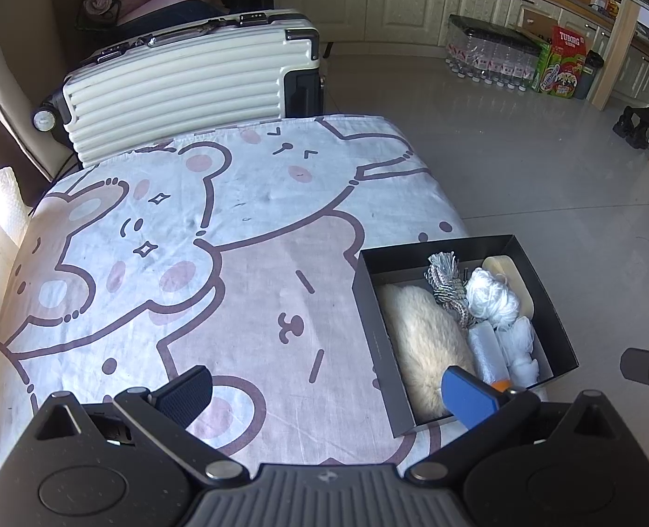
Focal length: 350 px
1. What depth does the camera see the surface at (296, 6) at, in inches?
42.1 in
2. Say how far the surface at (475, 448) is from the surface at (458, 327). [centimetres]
25.4 cm
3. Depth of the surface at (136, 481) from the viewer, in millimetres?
47 mm
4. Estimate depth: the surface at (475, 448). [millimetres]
60 mm
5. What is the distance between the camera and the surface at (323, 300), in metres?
0.381 m
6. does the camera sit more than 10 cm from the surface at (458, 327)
Yep
